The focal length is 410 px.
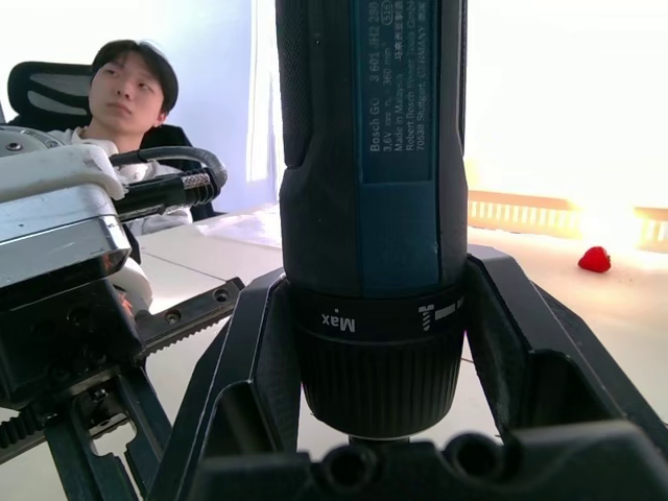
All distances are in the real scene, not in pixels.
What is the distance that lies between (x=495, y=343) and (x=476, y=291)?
0.012 meters

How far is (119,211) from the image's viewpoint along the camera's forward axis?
0.101m

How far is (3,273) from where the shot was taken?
83 mm

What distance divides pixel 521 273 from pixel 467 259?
11 mm

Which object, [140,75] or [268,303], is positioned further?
[140,75]

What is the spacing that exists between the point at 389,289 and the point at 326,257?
13 millimetres

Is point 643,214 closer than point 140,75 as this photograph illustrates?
Yes

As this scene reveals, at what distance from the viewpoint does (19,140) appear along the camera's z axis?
0.310 feet

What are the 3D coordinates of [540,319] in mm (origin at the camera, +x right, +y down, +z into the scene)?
(32, 11, 64)

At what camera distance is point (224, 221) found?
726 millimetres

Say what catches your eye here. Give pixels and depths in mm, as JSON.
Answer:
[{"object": "electric screwdriver", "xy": [371, 209], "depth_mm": 69}]

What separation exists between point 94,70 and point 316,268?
112.0 cm

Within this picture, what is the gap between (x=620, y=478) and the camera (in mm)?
43

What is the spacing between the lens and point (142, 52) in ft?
3.167

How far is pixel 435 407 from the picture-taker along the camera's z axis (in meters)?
0.089

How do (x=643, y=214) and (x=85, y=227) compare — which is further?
(x=643, y=214)

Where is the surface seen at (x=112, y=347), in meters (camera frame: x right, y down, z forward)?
(-0.072, 0.032, 0.130)

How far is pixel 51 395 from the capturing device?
122mm
